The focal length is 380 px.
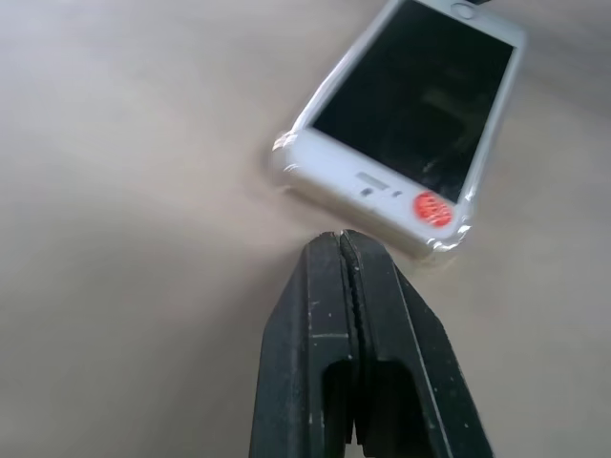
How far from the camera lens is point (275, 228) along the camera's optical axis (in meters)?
0.105

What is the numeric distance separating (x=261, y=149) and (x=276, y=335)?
6.9 cm

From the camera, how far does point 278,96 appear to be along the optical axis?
0.126 meters

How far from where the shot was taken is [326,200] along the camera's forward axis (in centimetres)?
10.9

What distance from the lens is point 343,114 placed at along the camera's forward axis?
0.395 ft

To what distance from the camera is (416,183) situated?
11.3 cm

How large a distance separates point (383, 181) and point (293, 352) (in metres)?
0.066

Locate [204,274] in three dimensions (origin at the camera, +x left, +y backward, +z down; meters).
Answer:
(0.025, -0.093, 0.011)

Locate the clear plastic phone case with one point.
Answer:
(286,167)

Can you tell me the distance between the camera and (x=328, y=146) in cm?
11.3

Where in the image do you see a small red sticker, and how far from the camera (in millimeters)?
(432,207), 110 millimeters

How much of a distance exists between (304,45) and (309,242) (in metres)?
0.084

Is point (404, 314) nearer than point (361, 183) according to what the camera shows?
Yes

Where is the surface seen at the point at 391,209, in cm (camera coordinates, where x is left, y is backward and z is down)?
(-2.4, -10.7, -0.6)

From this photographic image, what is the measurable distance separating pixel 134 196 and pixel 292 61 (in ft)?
0.242

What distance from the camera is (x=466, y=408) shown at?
5.2 centimetres

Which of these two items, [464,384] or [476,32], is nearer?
[464,384]

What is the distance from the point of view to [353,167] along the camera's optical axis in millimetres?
111

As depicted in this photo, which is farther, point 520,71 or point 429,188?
point 520,71
